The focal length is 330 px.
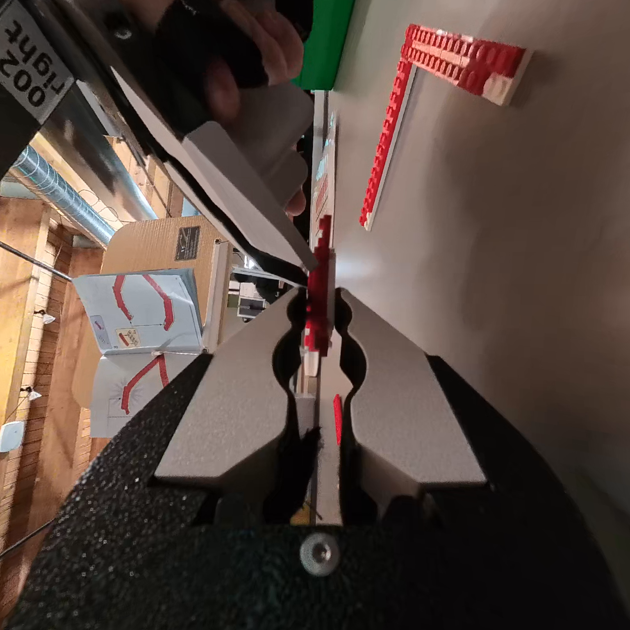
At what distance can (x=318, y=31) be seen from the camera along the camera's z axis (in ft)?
1.403

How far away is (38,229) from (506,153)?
4197 mm

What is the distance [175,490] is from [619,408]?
0.099 m

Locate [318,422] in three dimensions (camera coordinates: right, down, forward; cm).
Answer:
(0.5, 15.2, 46.3)

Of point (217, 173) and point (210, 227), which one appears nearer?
point (217, 173)

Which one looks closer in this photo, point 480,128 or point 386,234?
point 480,128

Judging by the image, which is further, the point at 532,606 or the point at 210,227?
the point at 210,227

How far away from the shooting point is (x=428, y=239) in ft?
0.577

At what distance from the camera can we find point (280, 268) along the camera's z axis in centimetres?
15.8

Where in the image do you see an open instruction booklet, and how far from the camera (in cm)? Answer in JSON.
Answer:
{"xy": [140, 314], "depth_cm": 48.4}

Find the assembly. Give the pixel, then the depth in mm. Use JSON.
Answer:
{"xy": [317, 305], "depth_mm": 135}

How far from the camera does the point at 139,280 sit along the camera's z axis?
460mm

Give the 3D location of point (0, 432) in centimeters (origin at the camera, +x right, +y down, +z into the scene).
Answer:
(-265.0, 99.1, 276.8)

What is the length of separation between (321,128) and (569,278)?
64.0cm

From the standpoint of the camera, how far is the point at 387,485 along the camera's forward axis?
67 millimetres

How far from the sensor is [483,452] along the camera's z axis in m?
0.068

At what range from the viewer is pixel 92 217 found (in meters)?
3.382

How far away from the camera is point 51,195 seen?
9.151 ft

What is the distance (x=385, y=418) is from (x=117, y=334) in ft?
1.741

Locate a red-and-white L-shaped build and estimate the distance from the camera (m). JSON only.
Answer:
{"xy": [455, 54], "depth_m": 0.146}
